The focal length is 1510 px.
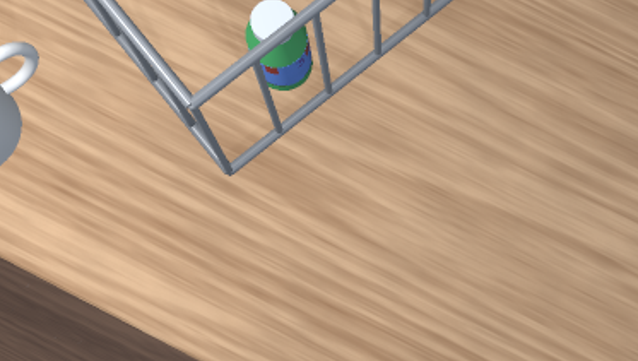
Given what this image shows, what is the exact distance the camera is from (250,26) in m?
1.062

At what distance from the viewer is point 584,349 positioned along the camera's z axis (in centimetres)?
110.0

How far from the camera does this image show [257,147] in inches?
44.49

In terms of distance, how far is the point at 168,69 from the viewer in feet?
3.035

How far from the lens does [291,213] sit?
113.0 cm
